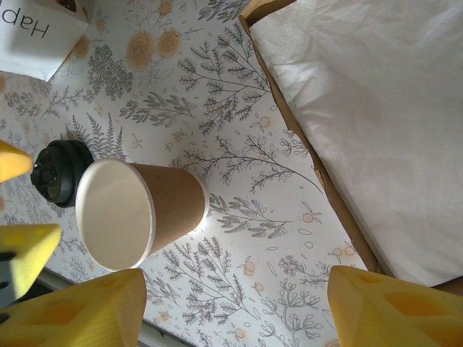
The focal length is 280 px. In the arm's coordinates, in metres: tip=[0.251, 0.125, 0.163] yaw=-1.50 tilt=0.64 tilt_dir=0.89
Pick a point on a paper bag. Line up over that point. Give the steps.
Paper bag: at (40, 30)
Going straight down, the gripper lands at: (326, 213)
Error right in the picture ≈ -0.302 m
Error up in the picture ≈ 0.202 m
Picture right, in the arm's axes = (cos(yaw), sin(yaw)) = (cos(-1.50), sin(-1.50)) = (0.071, -0.997)
Picture up, in the arm's axes = (-sin(yaw), cos(yaw)) = (0.997, 0.071)
Move = error right × picture right + error up × picture up = -0.302 × (0.071, -0.997) + 0.202 × (0.997, 0.071) = (0.180, 0.315) m
New position = tip + move = (0.251, 0.125) + (0.180, 0.315) = (0.431, 0.440) m
Distance to move = √(0.180² + 0.315²) = 0.363 m
Lined up before moving (within 0.02 m)? 0.363 ≥ 0.02, so no
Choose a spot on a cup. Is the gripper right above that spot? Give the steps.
Cup: at (135, 207)
Going straight down, the gripper lands at: (326, 213)
Error right in the picture ≈ -0.153 m
Error up in the picture ≈ 0.005 m
Picture right, in the arm's axes = (cos(yaw), sin(yaw)) = (cos(-1.50), sin(-1.50)) = (0.071, -0.997)
Picture up, in the arm's axes = (-sin(yaw), cos(yaw)) = (0.997, 0.071)
Move = error right × picture right + error up × picture up = -0.153 × (0.071, -0.997) + 0.005 × (0.997, 0.071) = (-0.006, 0.153) m
New position = tip + move = (0.251, 0.125) + (-0.006, 0.153) = (0.245, 0.278) m
Distance to move = √((-0.006)² + 0.153²) = 0.153 m
Lined up (within 0.02 m)? 0.153 ≥ 0.02, so no
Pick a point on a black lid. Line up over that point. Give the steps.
Black lid: at (60, 165)
Going straight down, the gripper lands at: (326, 213)
Error right in the picture ≈ -0.303 m
Error up in the picture ≈ 0.047 m
Picture right, in the arm's axes = (cos(yaw), sin(yaw)) = (cos(-1.50), sin(-1.50)) = (0.071, -0.997)
Picture up, in the arm's axes = (-sin(yaw), cos(yaw)) = (0.997, 0.071)
Move = error right × picture right + error up × picture up = -0.303 × (0.071, -0.997) + 0.047 × (0.997, 0.071) = (0.025, 0.305) m
New position = tip + move = (0.251, 0.125) + (0.025, 0.305) = (0.276, 0.430) m
Distance to move = √(0.025² + 0.305²) = 0.306 m
Lined up before moving (within 0.02 m)? 0.306 ≥ 0.02, so no
